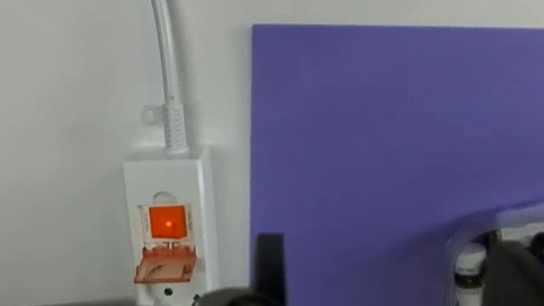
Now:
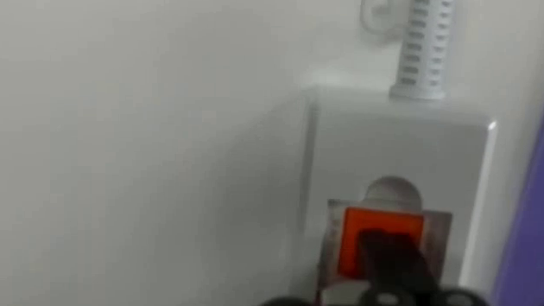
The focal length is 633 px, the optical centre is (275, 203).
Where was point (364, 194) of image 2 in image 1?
[152, 200]
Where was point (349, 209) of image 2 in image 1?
[149, 208]
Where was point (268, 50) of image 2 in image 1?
[107, 136]
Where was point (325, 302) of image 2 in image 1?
[144, 252]
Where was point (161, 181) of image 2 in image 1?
[69, 206]
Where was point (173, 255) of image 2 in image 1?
[83, 241]
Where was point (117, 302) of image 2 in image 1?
[60, 270]
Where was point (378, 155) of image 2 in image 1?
[153, 183]
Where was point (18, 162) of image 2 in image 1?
out of view
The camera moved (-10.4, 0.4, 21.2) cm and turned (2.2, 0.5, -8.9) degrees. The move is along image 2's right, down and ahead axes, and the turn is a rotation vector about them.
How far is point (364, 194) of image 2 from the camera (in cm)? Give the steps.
Match in image 1: (152, 200)
Lens distortion: small
Without the rotation = (152, 200) rotated by (-2.2, -0.5, 8.9) degrees = (146, 205)
Parallax in x = 146 - 364 = -218 px
Pixels from centre = 146 - 275 = -129 px
Depth = (focal length * move right - pixels from centre * move ahead) / parallax = (633 * (-10.4) - (-129) * 21.2) / (-218) = (-6583.2 - (-2734.8)) / (-218) = -3848.4 / (-218) = 17.7 cm
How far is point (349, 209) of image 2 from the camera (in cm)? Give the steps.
Match in image 1: (149, 208)
Lens distortion: small
Without the rotation = (149, 208) rotated by (-2.2, -0.5, 8.9) degrees = (142, 212)
Parallax in x = 142 - 349 = -207 px
Pixels from centre = 142 - 275 = -133 px
Depth = (focal length * move right - pixels from centre * move ahead) / parallax = (633 * (-10.4) - (-133) * 21.2) / (-207) = (-6583.2 - (-2819.6)) / (-207) = -3763.6 / (-207) = 18.2 cm
